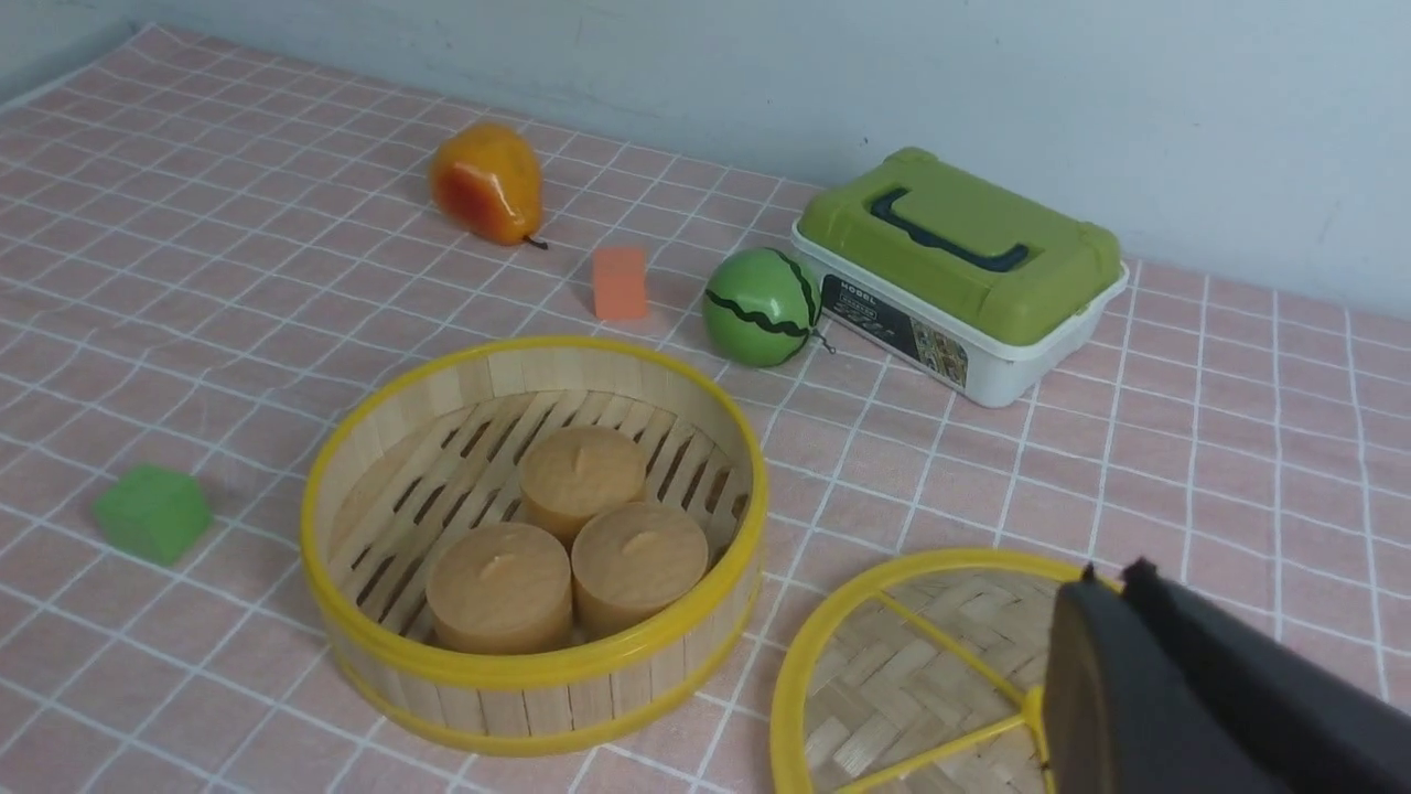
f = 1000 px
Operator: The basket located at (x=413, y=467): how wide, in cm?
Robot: About 21.1 cm.
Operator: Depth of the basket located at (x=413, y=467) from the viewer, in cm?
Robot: 54.2 cm.
